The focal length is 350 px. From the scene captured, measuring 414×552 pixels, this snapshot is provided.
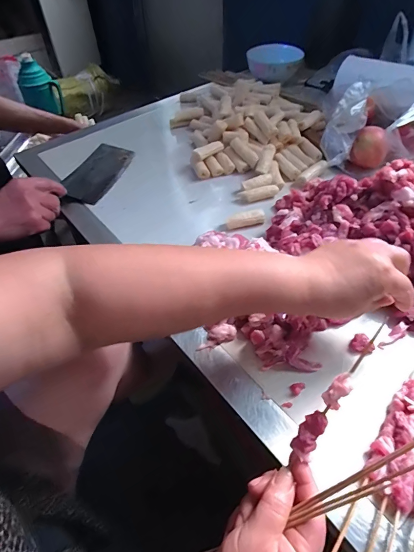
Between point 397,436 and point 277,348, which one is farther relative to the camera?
point 277,348

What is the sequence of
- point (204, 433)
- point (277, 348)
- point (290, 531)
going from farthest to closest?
point (204, 433) → point (277, 348) → point (290, 531)

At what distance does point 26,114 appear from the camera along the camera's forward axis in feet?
2.842

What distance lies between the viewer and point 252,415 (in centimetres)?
35.0

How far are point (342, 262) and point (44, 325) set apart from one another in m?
0.258

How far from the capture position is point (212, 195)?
2.068ft

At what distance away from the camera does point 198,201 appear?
630 mm

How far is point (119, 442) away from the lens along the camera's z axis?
823 mm

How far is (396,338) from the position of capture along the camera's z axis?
39.5 centimetres

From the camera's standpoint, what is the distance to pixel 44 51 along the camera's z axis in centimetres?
166.8

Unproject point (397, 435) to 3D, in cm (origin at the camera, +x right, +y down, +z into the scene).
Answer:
(17.6, 14.8, 32.0)

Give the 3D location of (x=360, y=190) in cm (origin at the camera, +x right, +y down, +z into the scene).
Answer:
(20.2, -11.3, 45.7)

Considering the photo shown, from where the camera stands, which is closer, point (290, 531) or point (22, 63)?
point (290, 531)

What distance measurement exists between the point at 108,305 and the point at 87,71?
173.6cm

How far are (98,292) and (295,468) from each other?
0.697ft

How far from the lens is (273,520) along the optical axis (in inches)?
10.24

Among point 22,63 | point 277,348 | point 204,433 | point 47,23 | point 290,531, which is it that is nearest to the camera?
point 290,531

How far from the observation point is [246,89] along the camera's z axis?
0.735 metres

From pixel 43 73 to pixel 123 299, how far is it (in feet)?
4.942

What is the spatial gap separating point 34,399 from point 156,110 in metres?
0.683

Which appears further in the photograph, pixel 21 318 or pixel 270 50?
pixel 270 50

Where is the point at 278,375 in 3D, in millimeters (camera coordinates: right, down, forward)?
(77, 107, 374)

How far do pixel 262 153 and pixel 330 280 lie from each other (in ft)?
1.219
